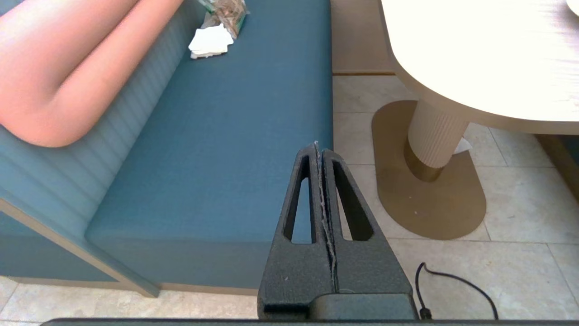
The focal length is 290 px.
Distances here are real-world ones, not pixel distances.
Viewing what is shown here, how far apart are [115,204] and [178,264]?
0.695 ft

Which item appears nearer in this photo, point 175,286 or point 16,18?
point 16,18

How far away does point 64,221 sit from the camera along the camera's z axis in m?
0.580

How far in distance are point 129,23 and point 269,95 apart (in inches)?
14.98

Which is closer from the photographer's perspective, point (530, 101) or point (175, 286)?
point (530, 101)

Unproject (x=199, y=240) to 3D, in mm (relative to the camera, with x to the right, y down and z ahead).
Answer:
(-185, 148, 601)

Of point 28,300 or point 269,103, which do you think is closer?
point 269,103

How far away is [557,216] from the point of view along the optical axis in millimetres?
1110

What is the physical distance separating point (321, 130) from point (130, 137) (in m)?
0.499

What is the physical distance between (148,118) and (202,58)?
0.310m

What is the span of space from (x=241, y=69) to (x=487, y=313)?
1.098m

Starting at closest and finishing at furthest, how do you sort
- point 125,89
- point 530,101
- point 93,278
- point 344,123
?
point 530,101, point 125,89, point 93,278, point 344,123

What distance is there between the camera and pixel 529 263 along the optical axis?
1016 mm

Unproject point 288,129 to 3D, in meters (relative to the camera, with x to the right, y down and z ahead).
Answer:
(-0.006, -0.098, 0.759)

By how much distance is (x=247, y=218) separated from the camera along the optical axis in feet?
1.993

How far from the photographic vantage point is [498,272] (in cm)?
100.8

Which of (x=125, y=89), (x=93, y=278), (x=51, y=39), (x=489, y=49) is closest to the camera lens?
(x=489, y=49)

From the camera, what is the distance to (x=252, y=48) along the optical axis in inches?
40.39

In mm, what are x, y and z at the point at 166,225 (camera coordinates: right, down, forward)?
(-260, 120, 618)

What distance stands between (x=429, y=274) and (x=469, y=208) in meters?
0.326

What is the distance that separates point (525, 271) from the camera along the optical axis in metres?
1.001

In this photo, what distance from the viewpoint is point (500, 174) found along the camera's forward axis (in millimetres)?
1242

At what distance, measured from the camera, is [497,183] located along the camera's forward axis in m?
1.216
